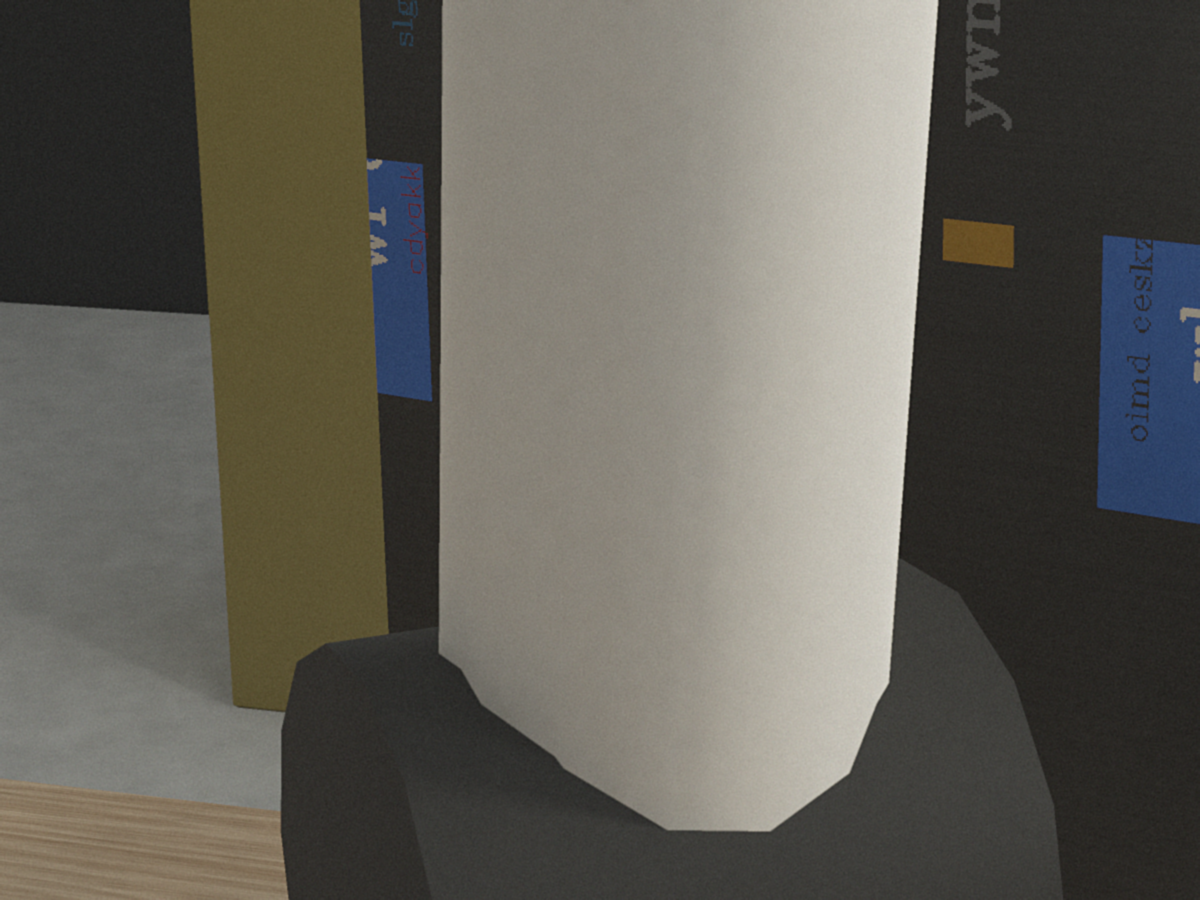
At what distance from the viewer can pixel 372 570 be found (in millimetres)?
2882

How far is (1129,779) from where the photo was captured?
0.540 m

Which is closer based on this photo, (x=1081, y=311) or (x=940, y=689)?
(x=940, y=689)

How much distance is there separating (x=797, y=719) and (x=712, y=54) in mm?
93

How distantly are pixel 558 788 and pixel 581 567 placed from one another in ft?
0.103

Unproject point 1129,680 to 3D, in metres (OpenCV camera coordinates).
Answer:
(0.095, 0.041, 0.535)

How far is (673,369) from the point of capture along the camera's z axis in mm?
369

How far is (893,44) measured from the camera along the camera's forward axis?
36.5 cm

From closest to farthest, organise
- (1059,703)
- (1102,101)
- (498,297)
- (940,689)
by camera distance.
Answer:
(498,297)
(940,689)
(1102,101)
(1059,703)

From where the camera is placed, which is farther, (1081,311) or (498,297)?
(1081,311)

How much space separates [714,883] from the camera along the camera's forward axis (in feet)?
1.293

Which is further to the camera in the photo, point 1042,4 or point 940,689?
point 1042,4

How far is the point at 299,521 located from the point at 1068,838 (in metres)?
2.375

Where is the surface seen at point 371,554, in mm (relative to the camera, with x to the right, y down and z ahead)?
(-220, 101, 2878)

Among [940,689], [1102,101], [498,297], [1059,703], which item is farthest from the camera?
[1059,703]

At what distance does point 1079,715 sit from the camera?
0.542 m

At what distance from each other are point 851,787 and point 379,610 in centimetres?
250.1

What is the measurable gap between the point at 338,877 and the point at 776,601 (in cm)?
8.4

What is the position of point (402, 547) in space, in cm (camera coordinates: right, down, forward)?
(-4.2, 2.1, 62.7)

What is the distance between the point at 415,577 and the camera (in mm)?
627

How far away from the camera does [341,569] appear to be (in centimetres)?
289.3

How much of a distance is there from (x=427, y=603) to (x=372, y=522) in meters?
2.249

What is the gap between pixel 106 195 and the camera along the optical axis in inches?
183.87
